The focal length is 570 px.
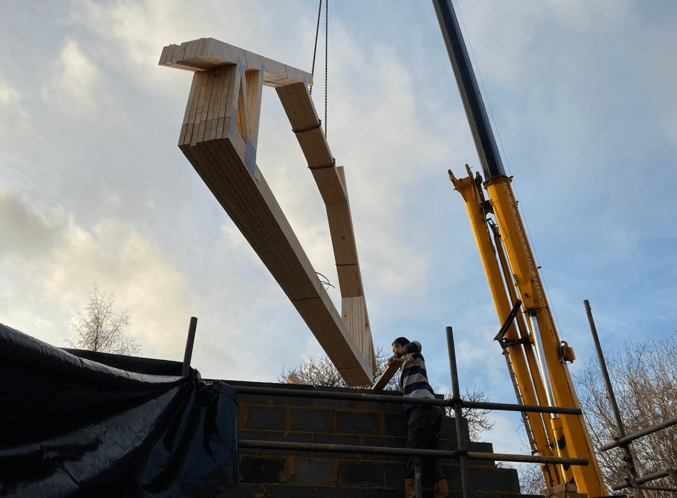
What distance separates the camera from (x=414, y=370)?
5.22 metres

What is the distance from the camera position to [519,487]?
178 inches

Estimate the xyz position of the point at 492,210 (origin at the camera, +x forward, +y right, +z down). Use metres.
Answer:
(7.62, 2.08, -0.53)

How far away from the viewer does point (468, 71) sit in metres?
8.34

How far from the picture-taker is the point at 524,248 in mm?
6965

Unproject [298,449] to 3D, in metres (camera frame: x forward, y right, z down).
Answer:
(3.71, -0.26, 1.31)

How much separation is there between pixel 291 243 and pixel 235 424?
1496 millimetres

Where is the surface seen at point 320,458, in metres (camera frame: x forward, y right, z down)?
(4.45, -0.14, 1.64)

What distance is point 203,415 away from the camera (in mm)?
3115

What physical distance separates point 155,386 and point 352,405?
2.36m

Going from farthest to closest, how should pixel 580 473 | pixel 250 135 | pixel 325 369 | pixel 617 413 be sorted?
pixel 325 369 > pixel 580 473 > pixel 617 413 > pixel 250 135

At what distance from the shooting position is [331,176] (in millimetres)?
6383

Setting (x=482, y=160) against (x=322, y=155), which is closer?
(x=322, y=155)

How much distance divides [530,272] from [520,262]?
17 cm

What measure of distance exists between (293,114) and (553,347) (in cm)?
386

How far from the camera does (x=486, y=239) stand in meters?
7.50

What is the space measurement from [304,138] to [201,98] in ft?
7.78

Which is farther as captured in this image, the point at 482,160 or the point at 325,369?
the point at 325,369

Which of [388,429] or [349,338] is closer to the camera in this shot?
[388,429]

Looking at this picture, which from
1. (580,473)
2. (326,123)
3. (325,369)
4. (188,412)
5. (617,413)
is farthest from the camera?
(325,369)

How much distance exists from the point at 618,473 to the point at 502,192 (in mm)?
12460

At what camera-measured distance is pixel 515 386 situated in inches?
264

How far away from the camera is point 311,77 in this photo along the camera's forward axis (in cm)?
555
